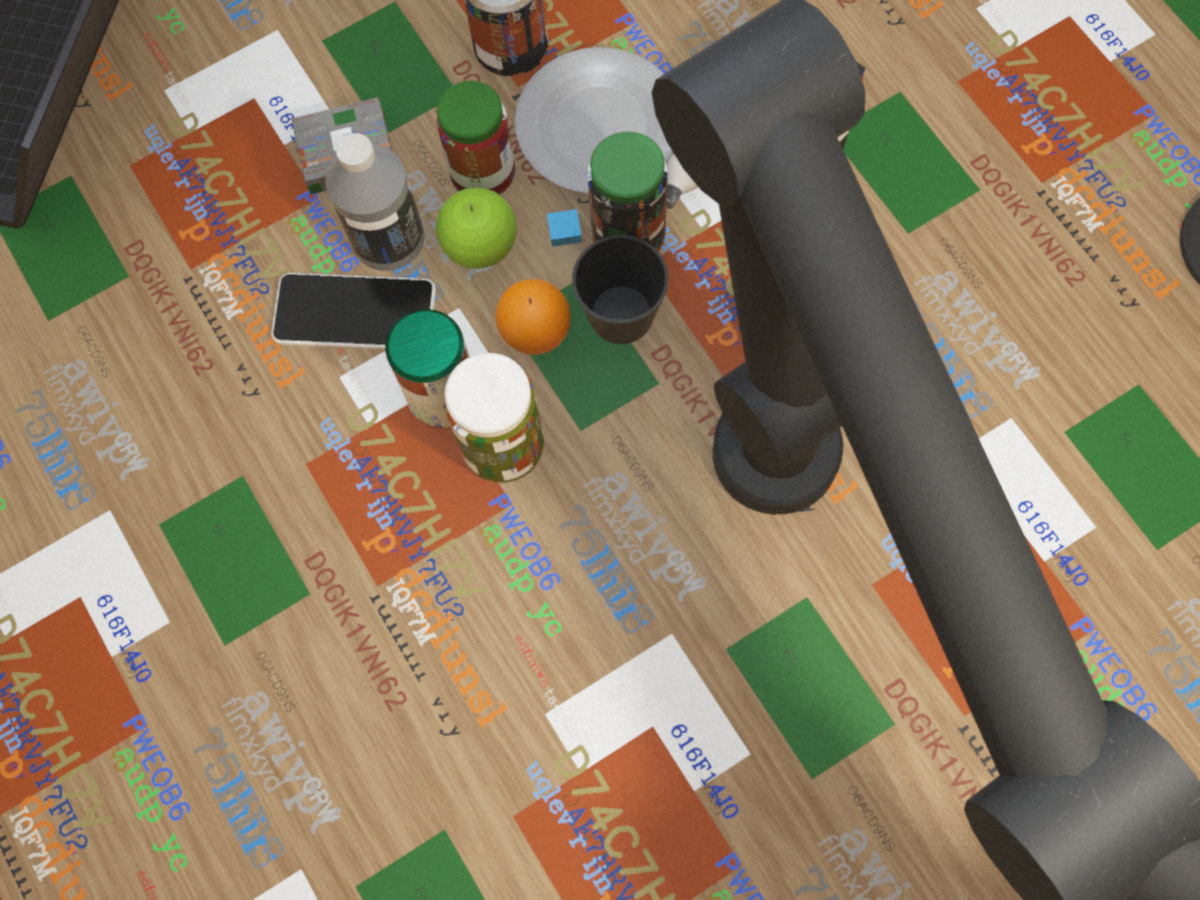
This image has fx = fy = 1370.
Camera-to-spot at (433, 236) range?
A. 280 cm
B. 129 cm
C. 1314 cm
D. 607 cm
B. 129 cm
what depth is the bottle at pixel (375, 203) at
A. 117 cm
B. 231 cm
A. 117 cm
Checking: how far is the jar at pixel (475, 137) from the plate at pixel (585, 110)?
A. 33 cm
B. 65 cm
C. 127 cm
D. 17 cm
D. 17 cm
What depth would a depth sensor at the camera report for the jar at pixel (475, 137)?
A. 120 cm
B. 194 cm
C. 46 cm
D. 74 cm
A. 120 cm
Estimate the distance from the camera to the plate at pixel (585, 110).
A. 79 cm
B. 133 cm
B. 133 cm
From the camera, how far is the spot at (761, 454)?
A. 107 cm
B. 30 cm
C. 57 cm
A. 107 cm
